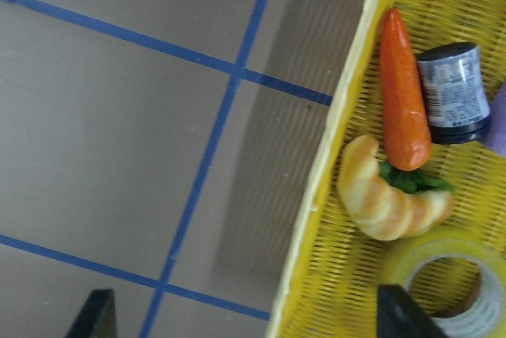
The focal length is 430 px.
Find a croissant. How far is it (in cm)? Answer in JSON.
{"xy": [376, 197], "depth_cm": 38.6}
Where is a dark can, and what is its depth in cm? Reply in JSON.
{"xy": [452, 95], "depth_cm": 36.0}
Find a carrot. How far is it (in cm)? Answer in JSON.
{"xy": [403, 98], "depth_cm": 37.3}
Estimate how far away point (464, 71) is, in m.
0.35
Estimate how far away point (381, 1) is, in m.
0.33
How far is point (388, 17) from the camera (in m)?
0.37
